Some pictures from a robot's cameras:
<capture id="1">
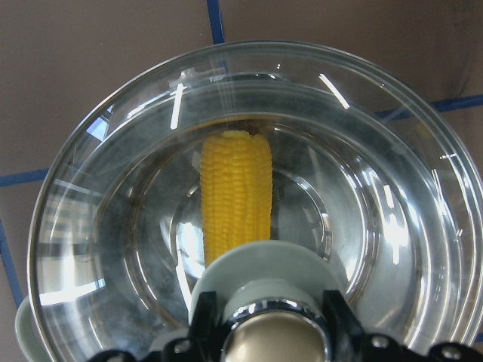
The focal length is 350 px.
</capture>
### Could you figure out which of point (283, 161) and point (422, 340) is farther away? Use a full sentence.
Comparing point (422, 340) and point (283, 161), the more distant object is point (283, 161).

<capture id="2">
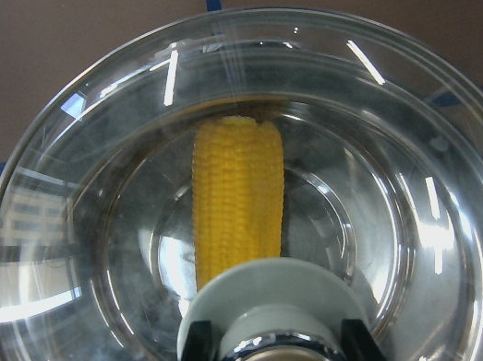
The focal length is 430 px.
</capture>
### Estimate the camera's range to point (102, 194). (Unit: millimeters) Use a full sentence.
The distance between the lens and point (102, 194) is 212 mm.

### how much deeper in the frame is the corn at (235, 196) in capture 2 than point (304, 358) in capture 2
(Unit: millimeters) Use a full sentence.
Relative to the camera, the corn at (235, 196) in capture 2 is deeper than point (304, 358) in capture 2 by 98 mm.

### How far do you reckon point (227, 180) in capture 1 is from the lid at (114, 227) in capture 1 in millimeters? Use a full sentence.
The 3D distance between point (227, 180) in capture 1 and the lid at (114, 227) in capture 1 comes to 78 mm.

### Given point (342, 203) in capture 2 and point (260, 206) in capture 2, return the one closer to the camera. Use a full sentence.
In the comparison between point (342, 203) in capture 2 and point (260, 206) in capture 2, the closer to the camera is point (260, 206) in capture 2.

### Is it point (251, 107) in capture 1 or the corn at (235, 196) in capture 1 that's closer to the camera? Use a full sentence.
When point (251, 107) in capture 1 and the corn at (235, 196) in capture 1 are compared by distance to the camera, the closer is point (251, 107) in capture 1.

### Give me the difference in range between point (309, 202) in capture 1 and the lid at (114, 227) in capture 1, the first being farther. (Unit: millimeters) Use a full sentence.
The extra depth of point (309, 202) in capture 1 over the lid at (114, 227) in capture 1 is 77 mm.

